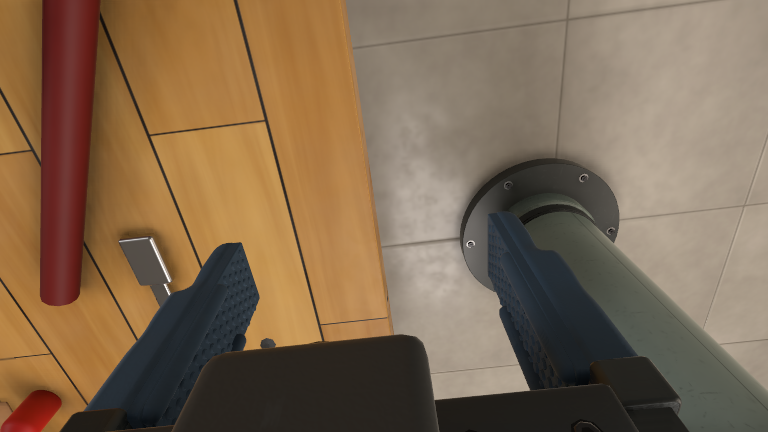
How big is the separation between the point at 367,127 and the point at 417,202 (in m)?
0.28

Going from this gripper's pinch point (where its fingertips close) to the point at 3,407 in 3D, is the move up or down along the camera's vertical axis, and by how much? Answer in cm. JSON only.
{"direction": "down", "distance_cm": 21.2}

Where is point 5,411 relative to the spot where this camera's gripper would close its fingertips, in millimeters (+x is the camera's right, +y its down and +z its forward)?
(-449, 219, 315)

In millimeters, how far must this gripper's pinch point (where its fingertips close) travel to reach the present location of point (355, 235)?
217

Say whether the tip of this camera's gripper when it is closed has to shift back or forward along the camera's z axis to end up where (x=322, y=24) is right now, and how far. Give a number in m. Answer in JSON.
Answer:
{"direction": "forward", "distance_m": 0.133}

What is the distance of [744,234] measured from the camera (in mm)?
1275

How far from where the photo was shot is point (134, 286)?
0.40 metres

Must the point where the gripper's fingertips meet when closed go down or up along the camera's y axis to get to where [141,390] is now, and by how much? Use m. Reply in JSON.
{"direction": "down", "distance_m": 0.024}

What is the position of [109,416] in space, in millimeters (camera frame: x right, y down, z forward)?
(-59, 43, 84)

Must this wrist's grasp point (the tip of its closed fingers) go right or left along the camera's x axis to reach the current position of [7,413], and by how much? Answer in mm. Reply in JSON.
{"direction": "left", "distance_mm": 448}

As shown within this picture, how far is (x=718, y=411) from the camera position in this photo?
0.54m

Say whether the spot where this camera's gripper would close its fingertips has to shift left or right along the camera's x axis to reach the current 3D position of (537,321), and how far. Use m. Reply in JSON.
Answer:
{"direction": "right", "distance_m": 0.045}

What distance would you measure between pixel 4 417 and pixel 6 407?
0.02 m

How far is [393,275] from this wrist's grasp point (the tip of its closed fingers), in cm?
117.9

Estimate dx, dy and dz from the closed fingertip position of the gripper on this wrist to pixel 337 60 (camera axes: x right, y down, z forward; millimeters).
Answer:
(-29, -136, 145)

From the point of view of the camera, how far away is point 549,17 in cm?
97.5

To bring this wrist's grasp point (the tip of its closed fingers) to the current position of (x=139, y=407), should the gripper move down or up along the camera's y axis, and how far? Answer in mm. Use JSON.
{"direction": "down", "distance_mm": 26}

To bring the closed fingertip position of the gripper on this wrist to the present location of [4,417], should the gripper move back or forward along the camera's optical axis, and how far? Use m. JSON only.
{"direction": "forward", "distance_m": 0.319}

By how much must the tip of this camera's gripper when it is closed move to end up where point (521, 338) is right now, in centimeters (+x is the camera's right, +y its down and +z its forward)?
(4.9, 2.1, -3.7)
